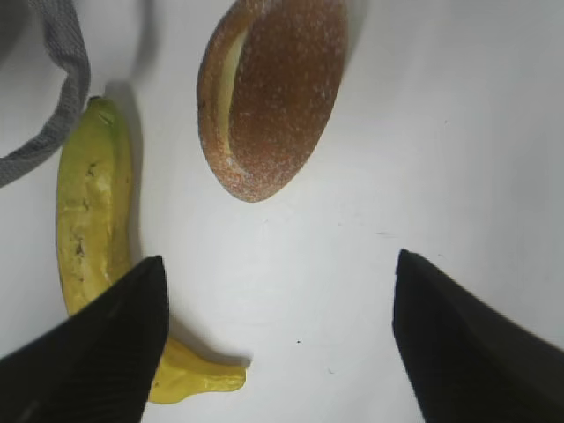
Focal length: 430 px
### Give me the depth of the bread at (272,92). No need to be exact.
About 20 centimeters

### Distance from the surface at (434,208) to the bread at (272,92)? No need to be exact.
About 12 centimeters

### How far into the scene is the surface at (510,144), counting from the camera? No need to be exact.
About 25 centimeters

